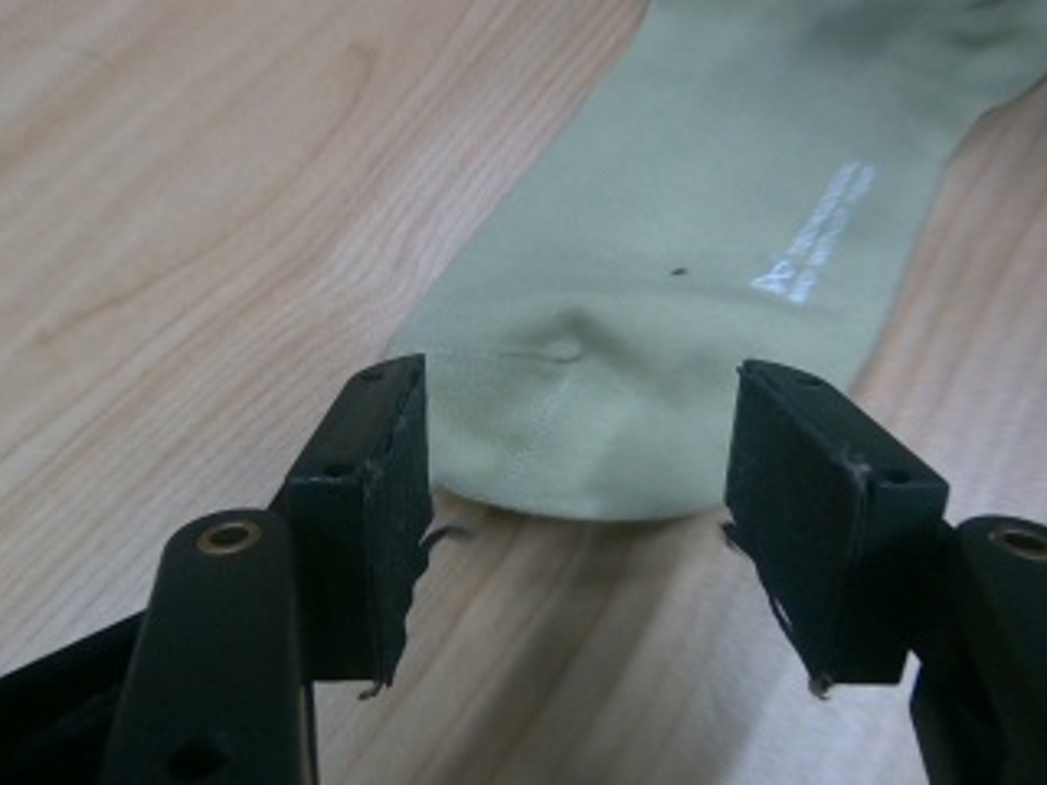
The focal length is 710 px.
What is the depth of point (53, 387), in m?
0.136
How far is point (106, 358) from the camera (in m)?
0.139
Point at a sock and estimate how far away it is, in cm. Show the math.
Pixel: (692, 246)
Edges: (584, 106), (874, 329)
Apparent span = sqrt((874 - 584)^2 + (329 - 106)^2) = 366 px
True span ≈ 8.0 cm
Distance from the camera = focal length * true span / apparent span = 710 * 8.0 / 366 = 15.5 cm
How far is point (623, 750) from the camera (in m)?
0.111
